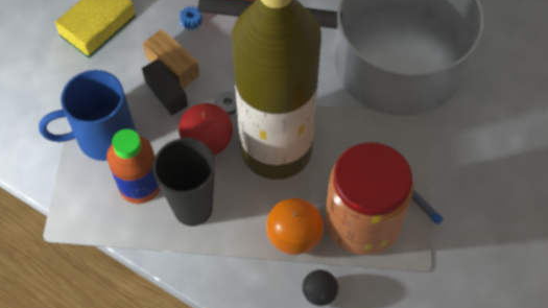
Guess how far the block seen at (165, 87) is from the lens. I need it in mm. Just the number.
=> 1019
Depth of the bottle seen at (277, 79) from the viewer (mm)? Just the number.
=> 799
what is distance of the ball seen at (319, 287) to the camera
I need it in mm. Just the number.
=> 893
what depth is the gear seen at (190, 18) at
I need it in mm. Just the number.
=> 1090
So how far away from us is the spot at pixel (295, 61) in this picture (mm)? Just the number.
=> 786
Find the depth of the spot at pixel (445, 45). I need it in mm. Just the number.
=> 1079
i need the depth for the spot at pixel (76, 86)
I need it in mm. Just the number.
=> 966
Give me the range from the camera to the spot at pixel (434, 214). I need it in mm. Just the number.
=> 962
